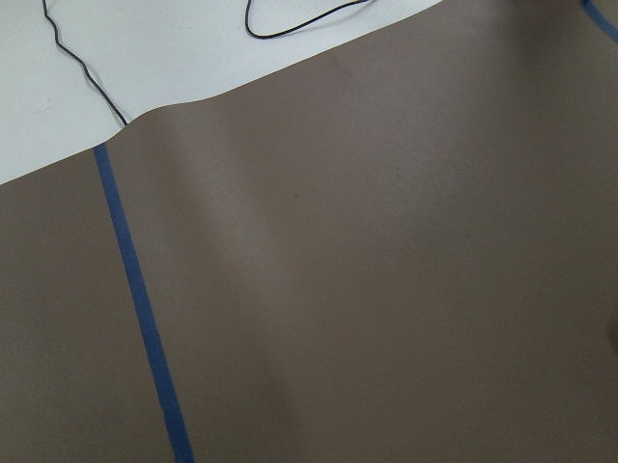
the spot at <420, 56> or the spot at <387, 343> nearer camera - the spot at <387, 343>
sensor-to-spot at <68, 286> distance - 11.7 inches
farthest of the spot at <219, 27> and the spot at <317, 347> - the spot at <219, 27>
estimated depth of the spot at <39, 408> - 10.4 inches
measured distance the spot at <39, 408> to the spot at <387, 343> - 8.2 inches
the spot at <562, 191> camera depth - 11.5 inches
